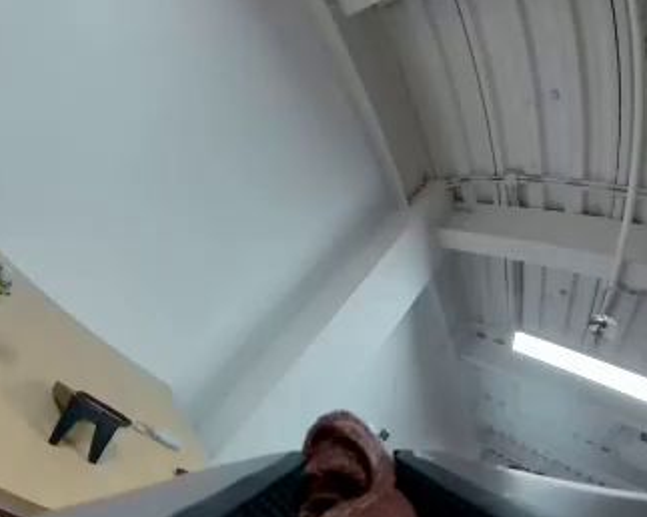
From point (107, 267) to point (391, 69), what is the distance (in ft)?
5.735

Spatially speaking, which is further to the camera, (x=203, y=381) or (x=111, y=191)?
(x=203, y=381)

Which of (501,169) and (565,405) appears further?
(565,405)

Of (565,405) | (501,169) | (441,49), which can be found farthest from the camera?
(565,405)

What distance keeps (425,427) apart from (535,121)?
10.049 feet

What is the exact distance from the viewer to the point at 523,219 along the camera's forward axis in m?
1.665

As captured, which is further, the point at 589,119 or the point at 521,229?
the point at 521,229

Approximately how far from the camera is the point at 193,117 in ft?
3.873

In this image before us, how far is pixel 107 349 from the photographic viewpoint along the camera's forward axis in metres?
1.003

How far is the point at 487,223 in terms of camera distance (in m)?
1.790

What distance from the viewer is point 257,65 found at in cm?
129.6

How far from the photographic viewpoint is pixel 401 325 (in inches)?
92.47

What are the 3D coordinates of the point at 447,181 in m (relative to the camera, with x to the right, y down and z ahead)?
(0.850, -0.551, 2.006)

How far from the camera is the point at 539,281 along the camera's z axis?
197.5cm

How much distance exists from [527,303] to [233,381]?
2.321m

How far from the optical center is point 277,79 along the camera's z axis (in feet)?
4.488

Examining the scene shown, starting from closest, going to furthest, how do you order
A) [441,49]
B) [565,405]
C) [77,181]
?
1. [77,181]
2. [441,49]
3. [565,405]

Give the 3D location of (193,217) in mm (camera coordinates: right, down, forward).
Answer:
(-555, -185, 1255)

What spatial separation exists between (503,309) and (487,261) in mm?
580

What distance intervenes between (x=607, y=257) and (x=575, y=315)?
0.960 m

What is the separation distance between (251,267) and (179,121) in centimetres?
72.0

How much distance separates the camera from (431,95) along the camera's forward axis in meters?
1.663

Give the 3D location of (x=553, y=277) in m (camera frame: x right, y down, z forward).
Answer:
(1.662, 0.089, 1.863)
